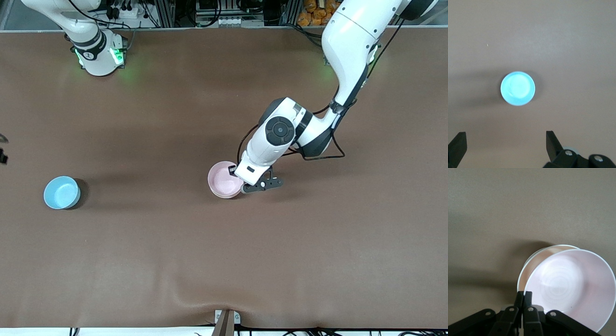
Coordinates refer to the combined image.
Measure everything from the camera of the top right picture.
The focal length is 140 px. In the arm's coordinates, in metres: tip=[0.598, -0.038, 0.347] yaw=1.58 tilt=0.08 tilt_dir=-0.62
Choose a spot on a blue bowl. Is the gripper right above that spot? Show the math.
Blue bowl: pixel (518, 88)
Spot straight below the gripper: (515, 84)
Offset right in the picture ≈ 0.008 m
Offset up in the picture ≈ -0.016 m
Picture right, in the arm's axes = (cos(yaw), sin(yaw)) = (cos(1.58), sin(1.58)) = (-0.009, 1.000)
Picture up, in the arm's axes = (-sin(yaw), cos(yaw)) = (-1.000, -0.009)
Move = offset right × picture right + offset up × picture up = 0.008 × (-0.009, 1.000) + (-0.016) × (-1.000, -0.009) = (0.016, 0.008) m
New position = tip + move = (0.598, -0.038) + (0.016, 0.008) = (0.614, -0.030) m
Distance to move = √(0.016² + 0.008²) = 0.018 m
Lined up (within 0.02 m)? 0.018 < 0.02, so yes
